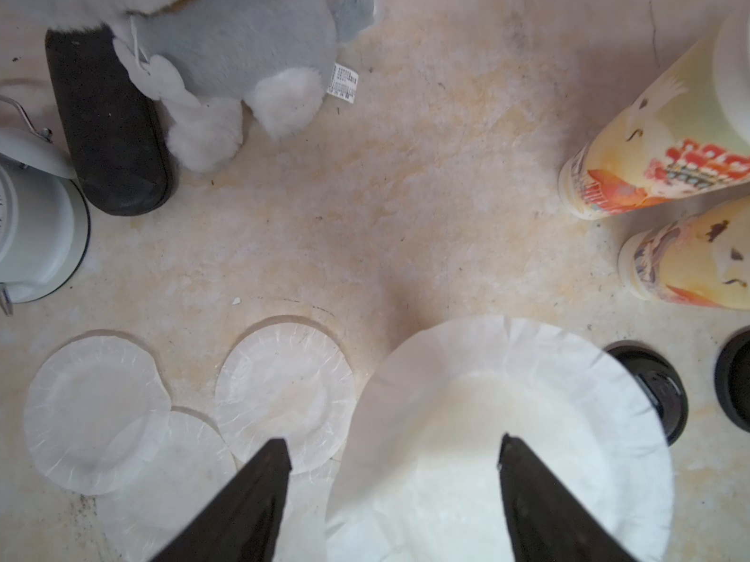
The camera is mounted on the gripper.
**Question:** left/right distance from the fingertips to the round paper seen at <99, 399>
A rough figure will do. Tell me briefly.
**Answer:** Roughly 249 mm left for the round paper seen at <99, 399>.

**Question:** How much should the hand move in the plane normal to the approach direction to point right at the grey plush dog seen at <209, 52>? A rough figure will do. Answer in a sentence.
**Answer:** The sideways and vertical offset from the gripper's axis to the grey plush dog seen at <209, 52> is 112 mm left and 114 mm up.

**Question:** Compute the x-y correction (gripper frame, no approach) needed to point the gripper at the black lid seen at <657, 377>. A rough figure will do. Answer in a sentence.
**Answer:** The sideways and vertical offset from the gripper's axis to the black lid seen at <657, 377> is 228 mm right and 109 mm down.

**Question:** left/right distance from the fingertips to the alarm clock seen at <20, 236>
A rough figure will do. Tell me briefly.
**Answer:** Roughly 272 mm left for the alarm clock seen at <20, 236>.

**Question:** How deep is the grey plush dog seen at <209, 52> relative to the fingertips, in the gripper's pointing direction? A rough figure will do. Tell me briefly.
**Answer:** Looks like 169 mm.

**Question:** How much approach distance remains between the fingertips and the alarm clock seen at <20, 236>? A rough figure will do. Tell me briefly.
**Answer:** About 158 mm.

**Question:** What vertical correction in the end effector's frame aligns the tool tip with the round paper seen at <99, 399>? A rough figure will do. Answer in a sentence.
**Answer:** The TCP, moving up or down in the tool frame to center on the round paper seen at <99, 399>, needs to go 122 mm down.

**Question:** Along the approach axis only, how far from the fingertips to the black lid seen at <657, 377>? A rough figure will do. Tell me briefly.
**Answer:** 145 mm forward.

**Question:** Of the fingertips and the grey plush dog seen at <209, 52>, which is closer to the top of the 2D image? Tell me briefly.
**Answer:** The grey plush dog seen at <209, 52> is closer to the top edge than the fingertips.

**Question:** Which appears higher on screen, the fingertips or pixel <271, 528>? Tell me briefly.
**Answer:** In the 2D image, the fingertips appear higher than pixel <271, 528>.

